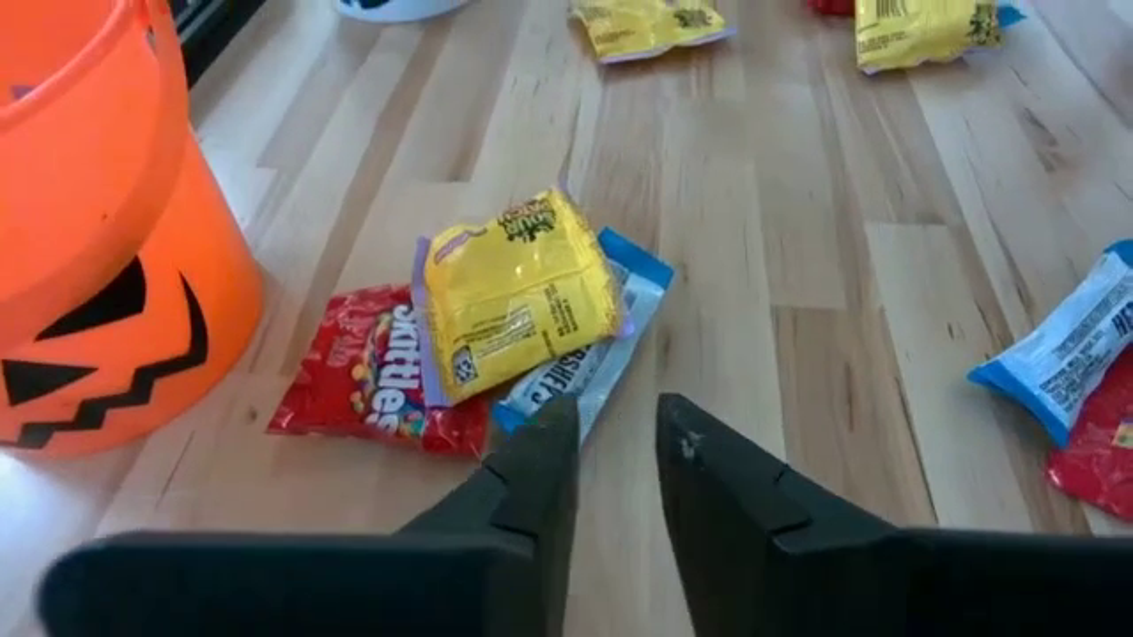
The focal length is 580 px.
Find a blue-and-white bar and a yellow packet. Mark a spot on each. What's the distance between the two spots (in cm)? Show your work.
Blue-and-white bar: at (593, 345), depth ≈ 19.3 cm
Yellow packet: at (523, 294), depth ≈ 20.4 cm
Difference in the image plane ≈ 3.0 cm
Depth difference = 20.4 - 19.3 = 1.1 cm
Distance = √(difference in the image plane² + depth difference²) = √(3.0² + 1.1²) = 3.2 cm
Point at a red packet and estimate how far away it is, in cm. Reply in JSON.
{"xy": [362, 361], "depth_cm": 20.3}
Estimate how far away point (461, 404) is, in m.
0.195
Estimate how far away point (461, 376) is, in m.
0.195
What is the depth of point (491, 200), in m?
0.267
